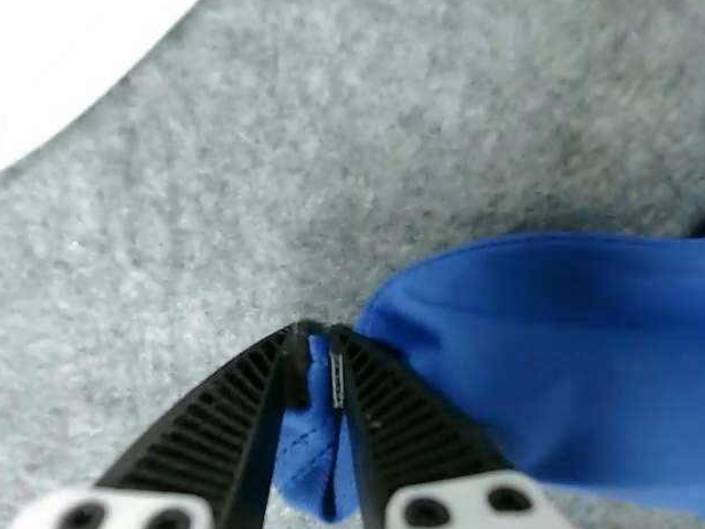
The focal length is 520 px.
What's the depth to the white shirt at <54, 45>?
9.5 cm
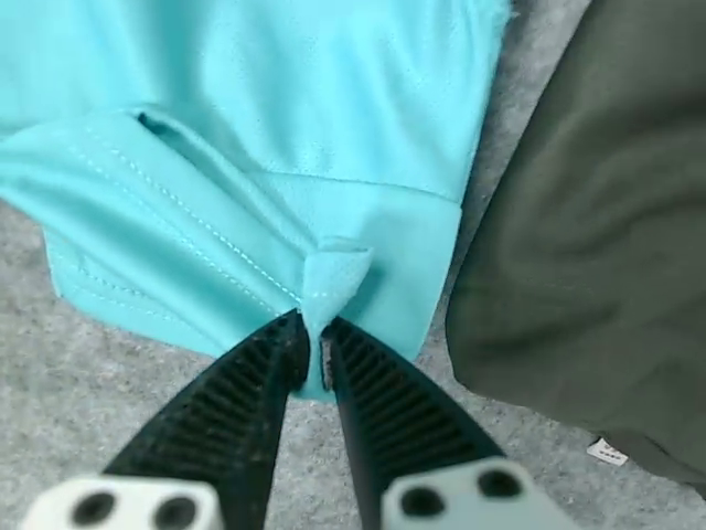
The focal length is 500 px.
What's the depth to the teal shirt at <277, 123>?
15.3 cm
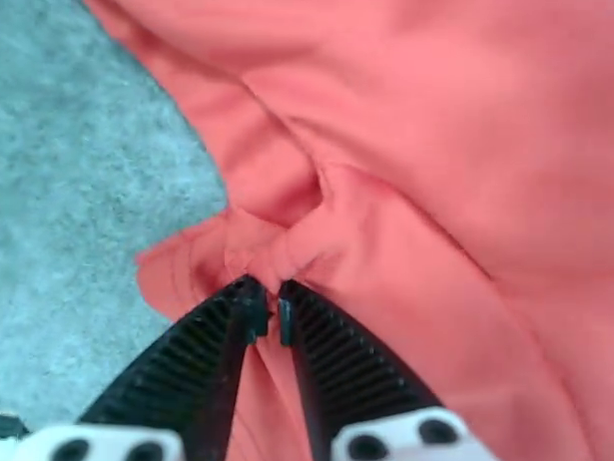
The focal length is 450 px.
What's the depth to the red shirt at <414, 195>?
12.5 cm
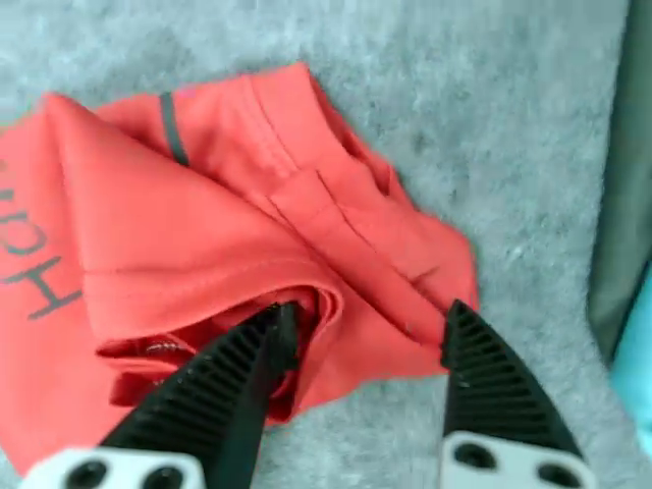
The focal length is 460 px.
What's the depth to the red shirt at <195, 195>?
13.9 cm
